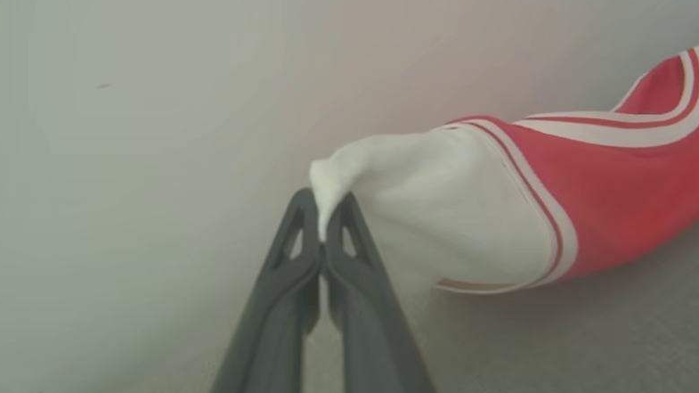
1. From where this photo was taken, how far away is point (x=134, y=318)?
It's 44.3 cm away.
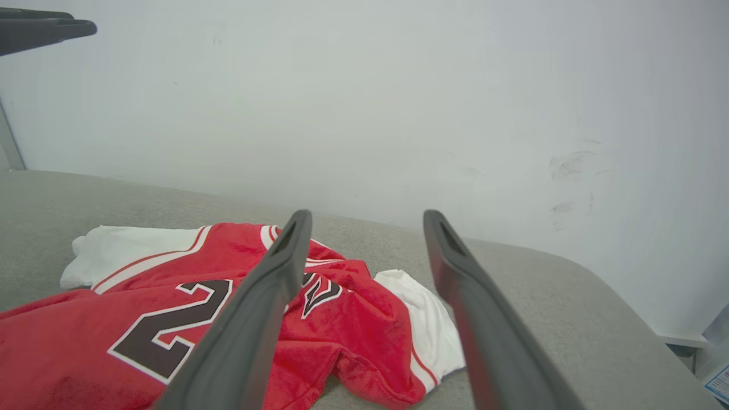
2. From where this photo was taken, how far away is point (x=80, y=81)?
It's 58.9 cm away.
